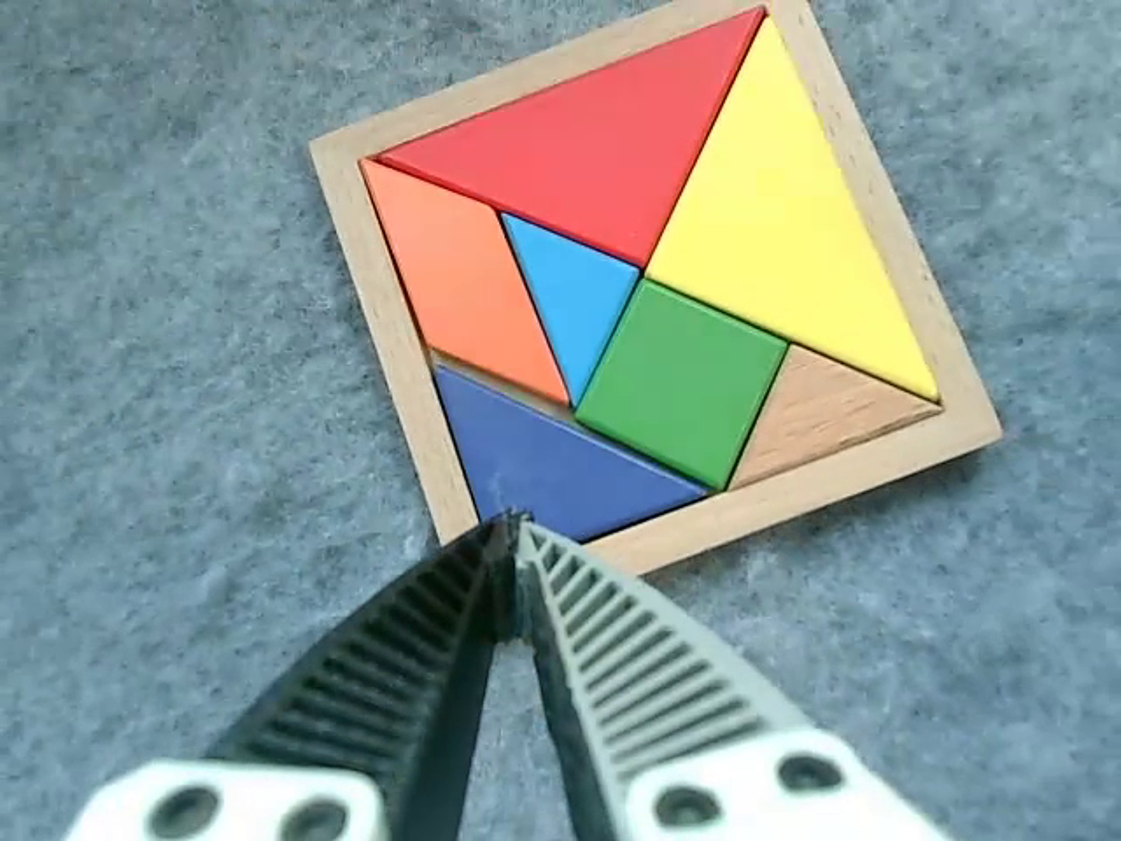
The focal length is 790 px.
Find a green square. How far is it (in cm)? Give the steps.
Pixel: (683, 375)
Edge pixels: (606, 348), (755, 418)
Apparent size = √((755 − 606)² + (418 − 348)²) = 165 px
Physical size ≈ 3.5 cm
Distance from the camera = focal length × physical size ÷ apparent size = 790 × 3.5 ÷ 165 = 16.8 cm
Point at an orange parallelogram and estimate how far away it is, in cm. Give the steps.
Pixel: (465, 282)
Edge pixels: (411, 304), (515, 263)
Apparent size = √((515 − 411)² + (304 − 263)²) = 112 px
Physical size ≈ 2.5 cm
Distance from the camera = focal length × physical size ÷ apparent size = 790 × 2.5 ÷ 112 = 17.6 cm
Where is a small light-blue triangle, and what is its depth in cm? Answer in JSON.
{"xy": [578, 298], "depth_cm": 17.7}
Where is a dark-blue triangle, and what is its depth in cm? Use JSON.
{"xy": [552, 463], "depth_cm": 17.3}
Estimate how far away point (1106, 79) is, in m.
0.183
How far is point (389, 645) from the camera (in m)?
0.097
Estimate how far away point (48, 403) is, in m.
0.193
